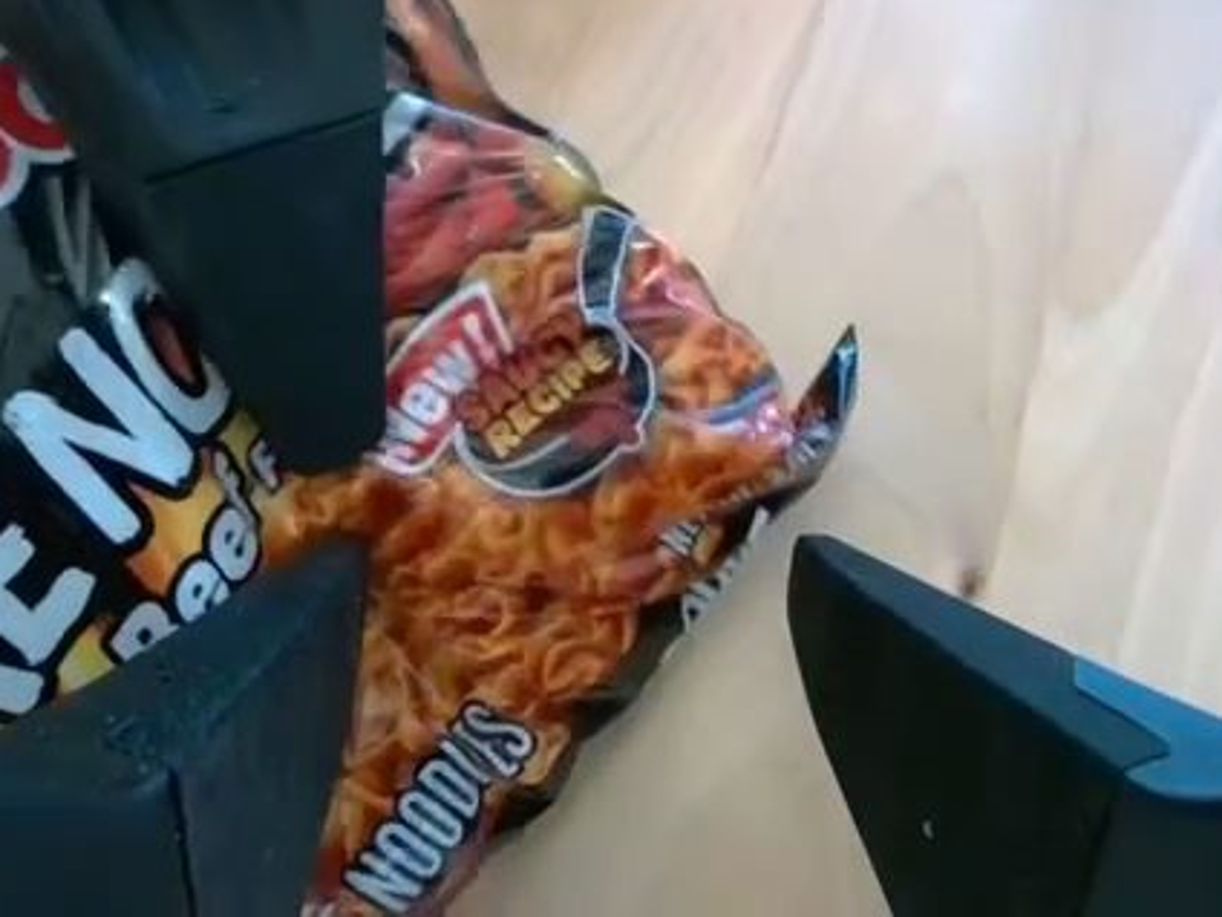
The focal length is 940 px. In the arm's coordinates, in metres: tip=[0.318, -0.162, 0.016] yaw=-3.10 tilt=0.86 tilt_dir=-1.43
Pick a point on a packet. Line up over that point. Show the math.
Packet: pixel (419, 428)
Going straight down, the gripper lands at: (573, 569)
Error right in the picture ~ -0.016 m
Error up in the picture ~ 0.012 m
Picture right, in the arm's axes = (cos(yaw), sin(yaw)) = (cos(-3.10), sin(-3.10)) = (-0.999, -0.042)
Picture up, in the arm's axes = (-sin(yaw), cos(yaw)) = (0.042, -0.999)
Move = error right * picture right + error up * picture up = -0.016 * (-0.999, -0.042) + 0.012 * (0.042, -0.999) = (0.016, -0.011) m
New position = tip + move = (0.318, -0.162) + (0.016, -0.011) = (0.334, -0.173) m
Distance to move = sqrt(0.016**2 + (-0.011)**2) = 0.019 m
Lined up before moving (within 0.02 m)? 0.019 < 0.02, so yes
